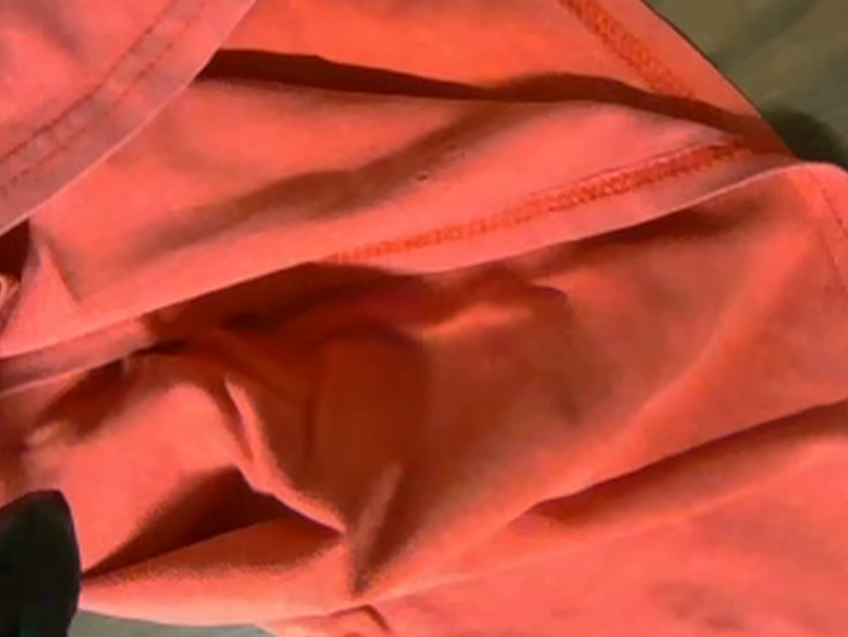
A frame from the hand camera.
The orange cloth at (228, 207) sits 8.0 in from the camera.
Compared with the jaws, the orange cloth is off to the left.
